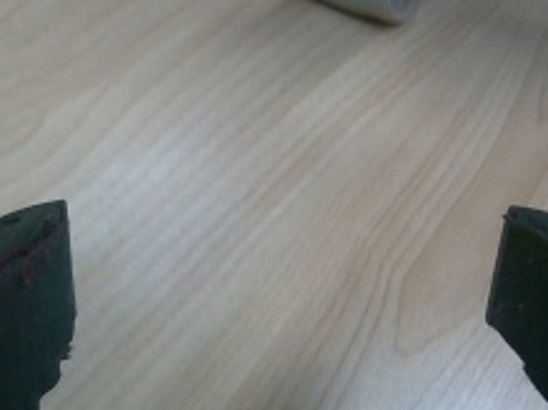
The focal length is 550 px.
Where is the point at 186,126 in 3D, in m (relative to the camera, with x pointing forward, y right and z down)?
(0.184, -0.030, -0.027)

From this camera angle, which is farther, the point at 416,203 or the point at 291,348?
the point at 416,203

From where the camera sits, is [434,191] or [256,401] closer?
[256,401]

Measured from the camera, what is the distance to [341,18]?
0.783 ft

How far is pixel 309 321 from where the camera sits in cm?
15.1

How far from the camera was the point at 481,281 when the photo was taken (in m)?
0.171

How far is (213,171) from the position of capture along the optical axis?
17.5cm

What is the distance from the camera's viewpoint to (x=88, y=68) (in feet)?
0.623

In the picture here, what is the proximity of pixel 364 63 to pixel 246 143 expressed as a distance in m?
0.070

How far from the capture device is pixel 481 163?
0.202 m

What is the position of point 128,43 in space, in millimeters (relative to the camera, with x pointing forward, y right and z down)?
(202, -55, -61)

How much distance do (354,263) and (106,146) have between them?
0.086 metres

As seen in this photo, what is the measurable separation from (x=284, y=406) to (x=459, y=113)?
137 millimetres

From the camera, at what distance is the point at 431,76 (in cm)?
22.6

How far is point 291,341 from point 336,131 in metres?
0.083

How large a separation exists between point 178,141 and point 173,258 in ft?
0.147

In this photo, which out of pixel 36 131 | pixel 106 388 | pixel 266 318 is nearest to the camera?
pixel 106 388

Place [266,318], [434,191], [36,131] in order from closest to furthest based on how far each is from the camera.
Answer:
[266,318] < [36,131] < [434,191]

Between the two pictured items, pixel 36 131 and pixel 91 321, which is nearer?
pixel 91 321

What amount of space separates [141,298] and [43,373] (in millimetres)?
63

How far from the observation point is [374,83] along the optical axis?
21.7 centimetres

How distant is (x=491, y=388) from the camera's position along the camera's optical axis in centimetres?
15.0

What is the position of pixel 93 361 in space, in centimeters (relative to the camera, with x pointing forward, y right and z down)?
(13.1, -4.5, 3.9)
